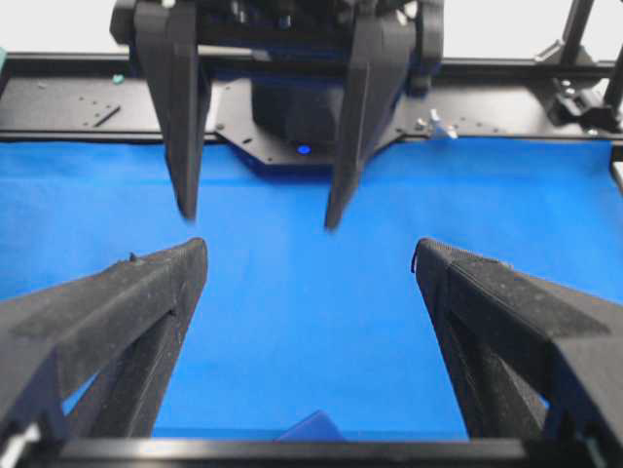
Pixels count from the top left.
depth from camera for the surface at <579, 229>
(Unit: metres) 0.570
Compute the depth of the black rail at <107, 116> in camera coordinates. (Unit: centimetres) 69.8
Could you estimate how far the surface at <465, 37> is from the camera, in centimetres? 83.6
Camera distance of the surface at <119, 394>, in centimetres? 13.0
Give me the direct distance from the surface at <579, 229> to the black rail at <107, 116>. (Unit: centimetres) 50.8
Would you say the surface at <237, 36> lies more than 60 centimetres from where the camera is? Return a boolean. False
